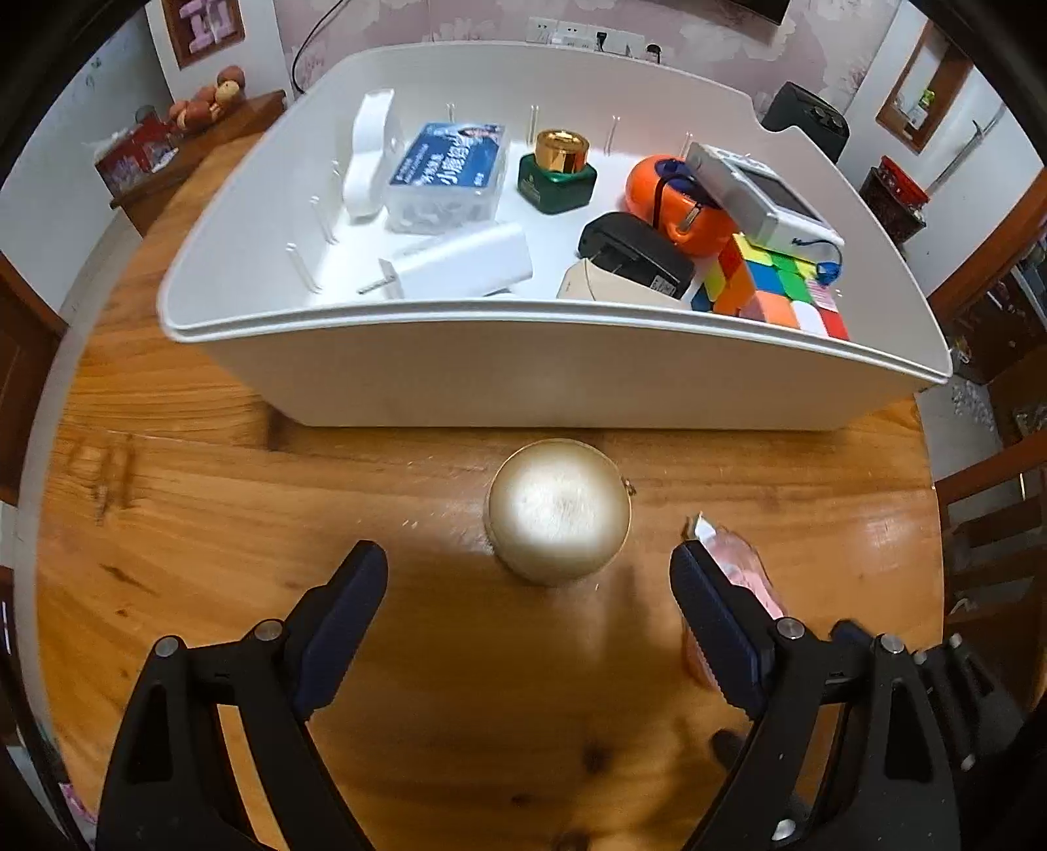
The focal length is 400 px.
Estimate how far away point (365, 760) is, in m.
0.110
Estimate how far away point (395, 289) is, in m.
0.140
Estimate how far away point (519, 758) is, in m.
0.118
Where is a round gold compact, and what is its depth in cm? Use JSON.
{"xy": [557, 512], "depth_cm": 13.6}
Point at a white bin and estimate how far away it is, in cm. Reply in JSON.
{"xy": [332, 355], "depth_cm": 9.4}
